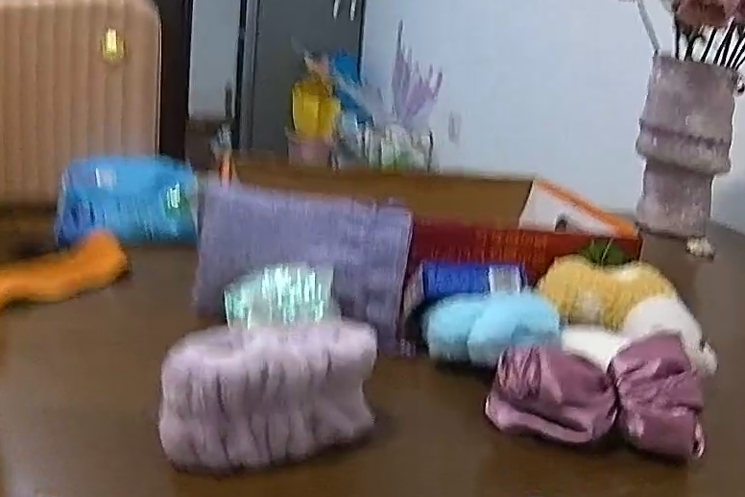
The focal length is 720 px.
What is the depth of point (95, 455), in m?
0.32
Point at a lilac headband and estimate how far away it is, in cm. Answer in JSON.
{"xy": [266, 394], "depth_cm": 30.8}
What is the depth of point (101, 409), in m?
0.36
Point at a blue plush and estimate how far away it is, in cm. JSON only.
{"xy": [492, 326], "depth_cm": 40.4}
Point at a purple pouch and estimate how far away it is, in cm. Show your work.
Position in the image: (300, 256)
Opposite edges: (197, 250), (404, 279)
Size in pixels = √((404 - 197)² + (279 - 250)²) = 209 px
True size ≈ 13.3 cm
Distance from the camera = focal length × true size / size in pixels = 720 × 13.3 / 209 = 45.8 cm
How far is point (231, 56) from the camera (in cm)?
464.5
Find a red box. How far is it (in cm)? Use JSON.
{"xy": [497, 245], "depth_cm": 50.6}
